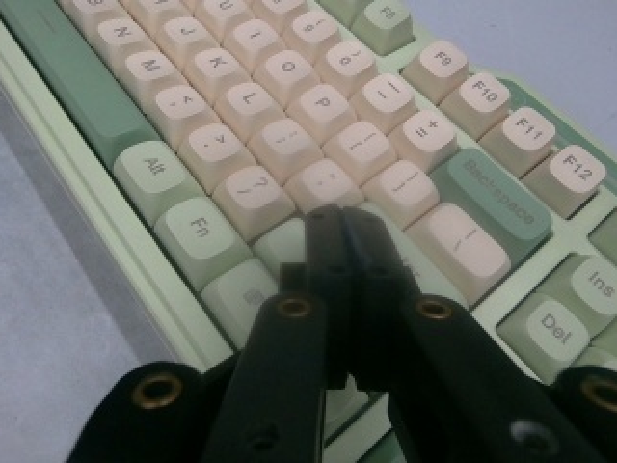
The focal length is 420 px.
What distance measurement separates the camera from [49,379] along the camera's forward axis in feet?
0.36

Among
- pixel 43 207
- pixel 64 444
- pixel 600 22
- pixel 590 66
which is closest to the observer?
pixel 64 444

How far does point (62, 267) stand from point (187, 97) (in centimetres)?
6.4

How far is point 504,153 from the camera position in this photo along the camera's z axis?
135 millimetres

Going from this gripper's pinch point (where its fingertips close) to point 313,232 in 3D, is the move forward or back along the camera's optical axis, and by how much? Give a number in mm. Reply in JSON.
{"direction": "back", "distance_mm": 23}

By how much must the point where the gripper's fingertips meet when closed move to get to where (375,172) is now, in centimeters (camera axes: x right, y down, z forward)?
(1.2, -2.4, 1.5)

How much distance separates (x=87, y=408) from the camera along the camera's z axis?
0.11 metres

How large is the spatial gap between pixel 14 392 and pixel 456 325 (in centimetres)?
11.1

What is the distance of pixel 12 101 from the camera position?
13.6 centimetres

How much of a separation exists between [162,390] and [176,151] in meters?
0.08

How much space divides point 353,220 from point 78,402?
0.09m

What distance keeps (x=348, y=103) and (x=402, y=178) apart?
32 millimetres

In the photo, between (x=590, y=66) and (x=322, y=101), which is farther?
(x=590, y=66)

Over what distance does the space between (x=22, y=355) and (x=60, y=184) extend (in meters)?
0.06

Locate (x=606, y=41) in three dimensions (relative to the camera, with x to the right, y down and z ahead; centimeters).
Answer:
(17.4, -11.1, 24.5)

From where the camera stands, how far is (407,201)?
12.0 centimetres

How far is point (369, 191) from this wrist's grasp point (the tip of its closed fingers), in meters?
0.02

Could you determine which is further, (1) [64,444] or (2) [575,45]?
(2) [575,45]

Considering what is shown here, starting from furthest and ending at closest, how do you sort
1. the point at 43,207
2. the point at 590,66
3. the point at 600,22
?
the point at 600,22 > the point at 590,66 > the point at 43,207

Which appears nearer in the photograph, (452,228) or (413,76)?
(452,228)

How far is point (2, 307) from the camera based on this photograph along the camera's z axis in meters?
0.12

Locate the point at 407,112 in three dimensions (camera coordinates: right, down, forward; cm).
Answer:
(3.2, -3.9, 13.6)

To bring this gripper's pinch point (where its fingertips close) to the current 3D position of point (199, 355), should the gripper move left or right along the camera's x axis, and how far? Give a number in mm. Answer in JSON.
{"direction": "left", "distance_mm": 34}

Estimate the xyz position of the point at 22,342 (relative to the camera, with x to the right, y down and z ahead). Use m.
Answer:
(-0.079, 0.031, 0.114)

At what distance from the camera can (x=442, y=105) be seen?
0.474 feet

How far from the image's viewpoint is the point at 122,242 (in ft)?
0.37

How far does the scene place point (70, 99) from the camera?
12.6 centimetres
